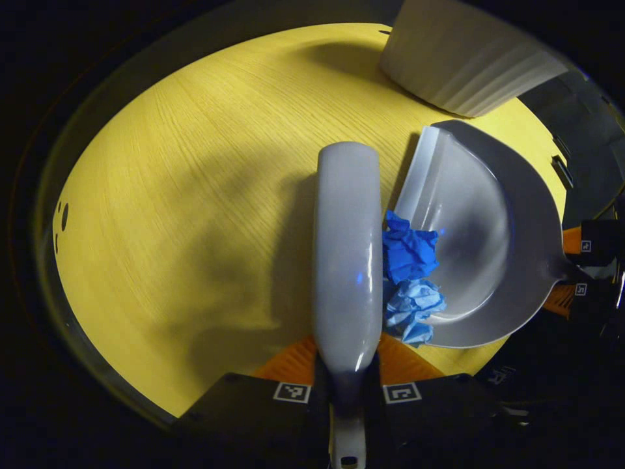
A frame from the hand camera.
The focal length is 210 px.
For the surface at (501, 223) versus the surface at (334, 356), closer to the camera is the surface at (334, 356).
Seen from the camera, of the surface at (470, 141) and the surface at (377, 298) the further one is the surface at (470, 141).
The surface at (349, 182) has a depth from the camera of 104 millimetres.
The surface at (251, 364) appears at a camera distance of 128 millimetres.
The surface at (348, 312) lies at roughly 90 millimetres from the camera.
